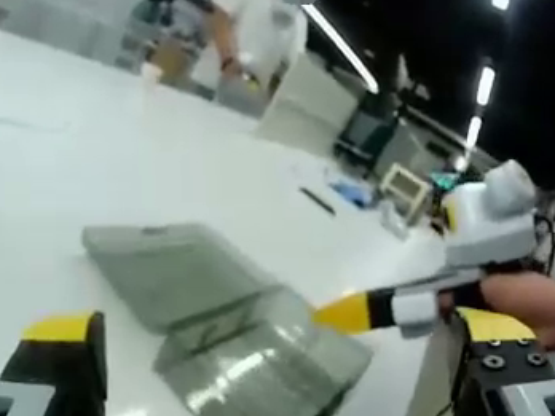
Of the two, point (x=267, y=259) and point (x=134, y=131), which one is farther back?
point (x=134, y=131)

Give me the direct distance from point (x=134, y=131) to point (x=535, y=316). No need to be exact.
67 cm

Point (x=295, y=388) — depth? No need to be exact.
27 cm

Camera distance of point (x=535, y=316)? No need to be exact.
19 cm

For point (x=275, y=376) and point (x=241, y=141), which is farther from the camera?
point (x=241, y=141)

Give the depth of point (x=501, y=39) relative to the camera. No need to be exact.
292 cm

